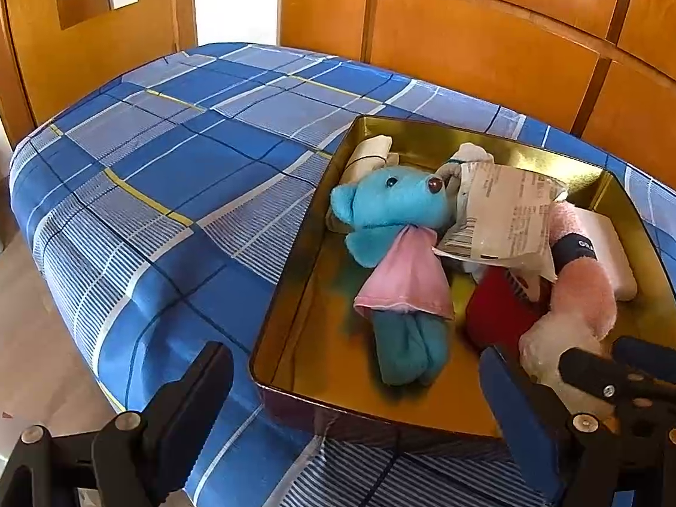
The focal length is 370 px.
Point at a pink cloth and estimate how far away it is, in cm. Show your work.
Location: (410, 281)
Edge pixels: (404, 312), (406, 227)
Size in the image = sqrt((406 - 404)^2 + (312 - 227)^2) = 85 px
Actual size ≈ 5.2 cm
Distance from the camera = focal length * actual size / size in the image = 370 * 5.2 / 85 = 22.6 cm
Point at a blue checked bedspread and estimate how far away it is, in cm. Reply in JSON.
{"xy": [160, 200], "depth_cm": 28.8}
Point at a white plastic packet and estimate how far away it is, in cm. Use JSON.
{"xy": [502, 230], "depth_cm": 21.0}
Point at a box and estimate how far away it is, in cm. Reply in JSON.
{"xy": [313, 368], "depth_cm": 20.4}
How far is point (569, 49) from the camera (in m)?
0.395
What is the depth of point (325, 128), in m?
0.397
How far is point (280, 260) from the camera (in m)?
0.259
